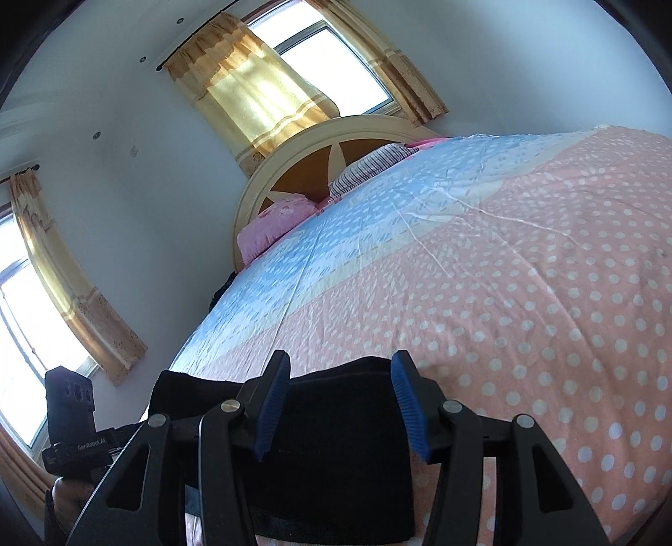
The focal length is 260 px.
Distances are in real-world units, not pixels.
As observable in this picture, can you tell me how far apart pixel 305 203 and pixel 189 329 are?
4.697 ft

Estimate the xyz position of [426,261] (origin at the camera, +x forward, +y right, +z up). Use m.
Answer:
(0.339, 0.120, 0.038)

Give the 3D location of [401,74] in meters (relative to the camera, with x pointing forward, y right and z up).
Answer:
(1.308, 0.439, 1.507)

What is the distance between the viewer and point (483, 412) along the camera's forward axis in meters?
0.136

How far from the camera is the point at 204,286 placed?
90.16 inches

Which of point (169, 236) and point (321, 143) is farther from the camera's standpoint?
point (169, 236)

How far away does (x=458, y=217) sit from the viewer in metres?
0.383

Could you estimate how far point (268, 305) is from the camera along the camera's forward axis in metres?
0.651

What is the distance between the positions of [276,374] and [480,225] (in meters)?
0.334

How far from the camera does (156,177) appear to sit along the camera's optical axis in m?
1.776

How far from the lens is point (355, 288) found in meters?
0.417

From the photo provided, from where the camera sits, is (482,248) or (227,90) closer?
(482,248)

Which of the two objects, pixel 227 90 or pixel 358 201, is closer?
pixel 358 201

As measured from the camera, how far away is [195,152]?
1715 mm

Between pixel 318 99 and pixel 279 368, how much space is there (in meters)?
2.019

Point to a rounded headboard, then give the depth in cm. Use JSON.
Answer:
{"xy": [336, 143], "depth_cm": 164.1}

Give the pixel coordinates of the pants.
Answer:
[331, 461]

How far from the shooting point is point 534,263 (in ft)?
0.617

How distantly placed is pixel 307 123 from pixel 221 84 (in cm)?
82.9
